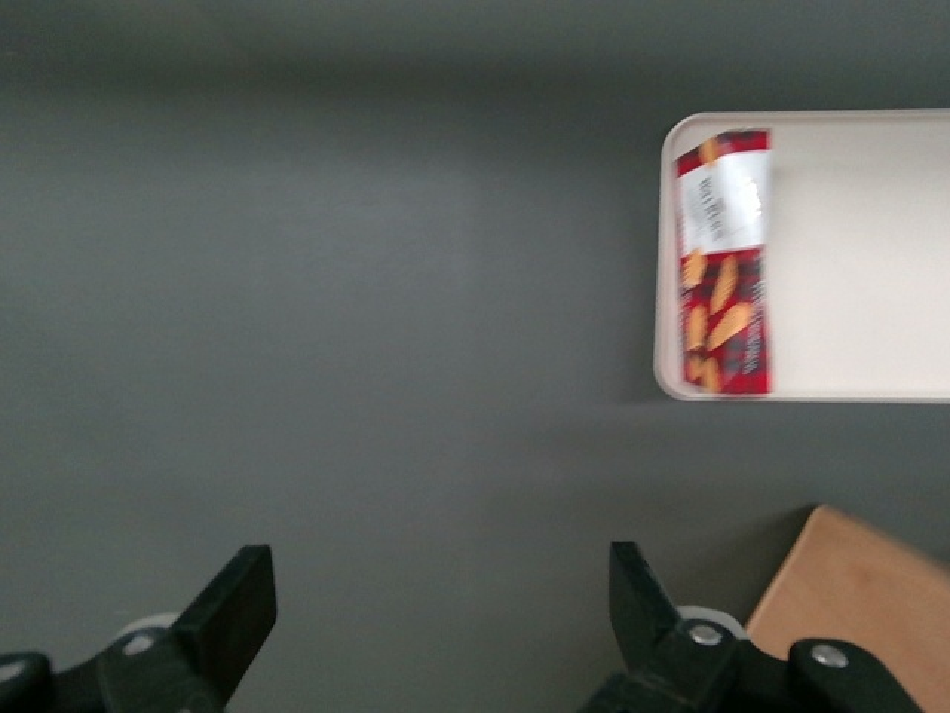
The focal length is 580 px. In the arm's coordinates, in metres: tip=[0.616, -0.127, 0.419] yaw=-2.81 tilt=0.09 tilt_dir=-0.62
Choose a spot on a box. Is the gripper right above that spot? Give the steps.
Box: at (726, 260)
Where the gripper would land: (487, 379)
Gap right in the picture ≈ 0.201 m
Gap up in the picture ≈ 0.106 m
Picture right, in the arm's axes = (cos(yaw), sin(yaw)) = (cos(-2.81), sin(-2.81)) = (-0.946, -0.326)
Picture up, in the arm's axes = (-sin(yaw), cos(yaw)) = (0.326, -0.946)
Move = gap right × picture right + gap up × picture up = 0.201 × (-0.946, -0.326) + 0.106 × (0.326, -0.946) = (-0.156, -0.166) m
New position = tip + move = (0.616, -0.127) + (-0.156, -0.166) = (0.460, -0.293) m
Length of the move = √((-0.156)² + (-0.166)²) = 0.228 m
Lined up (within 0.02 m)? 0.228 ≥ 0.02, so no
